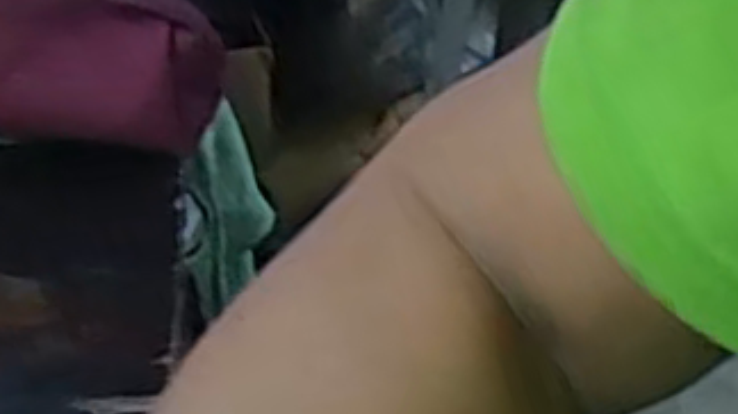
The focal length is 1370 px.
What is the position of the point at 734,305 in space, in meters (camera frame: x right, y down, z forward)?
(0.069, 0.019, 0.261)

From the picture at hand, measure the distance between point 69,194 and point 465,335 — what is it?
1.058 ft

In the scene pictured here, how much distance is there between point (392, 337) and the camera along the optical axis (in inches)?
11.47

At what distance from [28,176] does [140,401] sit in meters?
0.182

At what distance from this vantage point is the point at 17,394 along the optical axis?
44.0 centimetres

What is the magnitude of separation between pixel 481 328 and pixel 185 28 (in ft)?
1.057

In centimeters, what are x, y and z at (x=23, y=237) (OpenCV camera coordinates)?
(-13.6, 1.2, 53.3)

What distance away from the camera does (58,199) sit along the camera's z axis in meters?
0.571

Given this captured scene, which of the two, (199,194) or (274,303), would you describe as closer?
(274,303)

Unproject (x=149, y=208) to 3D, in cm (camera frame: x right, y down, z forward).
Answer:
(-9.3, 0.0, 57.3)

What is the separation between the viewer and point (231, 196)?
723mm

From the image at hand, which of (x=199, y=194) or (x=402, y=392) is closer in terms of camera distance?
(x=402, y=392)

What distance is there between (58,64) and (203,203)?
0.105 metres

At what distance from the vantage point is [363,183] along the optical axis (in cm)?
33.0

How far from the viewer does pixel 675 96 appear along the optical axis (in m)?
0.255

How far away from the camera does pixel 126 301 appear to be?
1.641 ft

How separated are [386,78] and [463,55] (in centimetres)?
22.9

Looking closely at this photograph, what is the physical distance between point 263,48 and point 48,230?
1538mm

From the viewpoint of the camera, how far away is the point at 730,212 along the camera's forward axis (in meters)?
0.245

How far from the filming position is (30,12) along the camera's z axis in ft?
1.897
